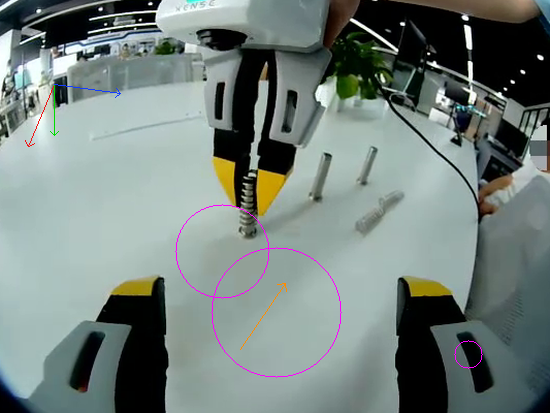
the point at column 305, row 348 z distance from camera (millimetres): 127
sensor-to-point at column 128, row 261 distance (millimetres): 155
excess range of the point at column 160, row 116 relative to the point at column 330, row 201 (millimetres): 179
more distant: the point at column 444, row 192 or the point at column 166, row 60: point at column 166, row 60
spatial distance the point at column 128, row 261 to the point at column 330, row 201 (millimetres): 233
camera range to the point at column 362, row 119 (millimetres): 683
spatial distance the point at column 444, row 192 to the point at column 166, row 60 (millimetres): 1206
